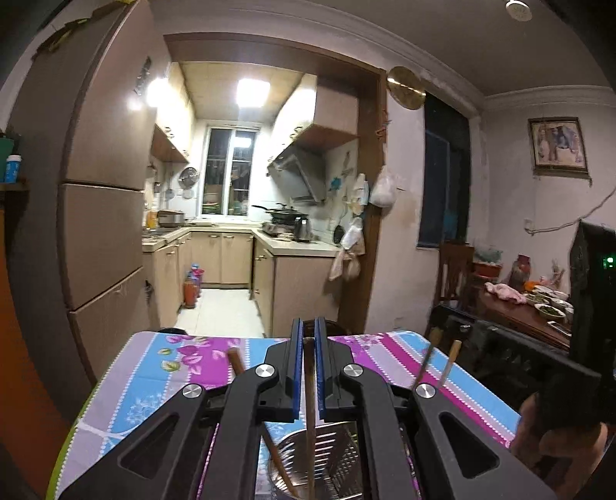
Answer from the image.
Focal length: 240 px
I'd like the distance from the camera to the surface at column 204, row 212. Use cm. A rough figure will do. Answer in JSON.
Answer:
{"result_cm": 311}
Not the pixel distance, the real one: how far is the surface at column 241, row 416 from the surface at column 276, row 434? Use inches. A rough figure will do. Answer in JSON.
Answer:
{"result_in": 12}
